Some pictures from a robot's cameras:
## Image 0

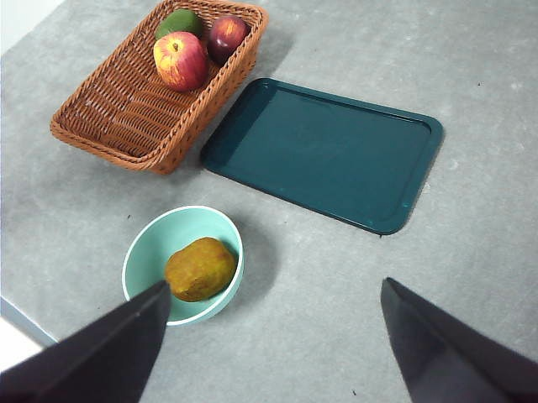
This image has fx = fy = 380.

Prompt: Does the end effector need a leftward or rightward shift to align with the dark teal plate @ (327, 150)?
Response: Right.

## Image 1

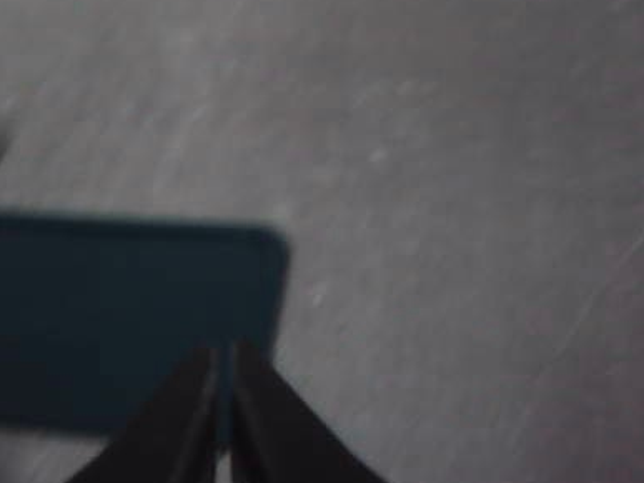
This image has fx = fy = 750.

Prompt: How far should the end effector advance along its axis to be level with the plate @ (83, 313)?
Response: 12.4 inches.

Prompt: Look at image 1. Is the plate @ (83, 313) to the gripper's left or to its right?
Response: Left.

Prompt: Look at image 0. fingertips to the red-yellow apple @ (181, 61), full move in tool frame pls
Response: Left: 4.8 inches; up: 2.4 inches; forward: 16.5 inches.

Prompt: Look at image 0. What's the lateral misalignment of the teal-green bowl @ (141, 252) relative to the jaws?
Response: Left: 5.3 inches.

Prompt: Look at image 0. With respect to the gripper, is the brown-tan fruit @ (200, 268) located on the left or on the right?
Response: Left.

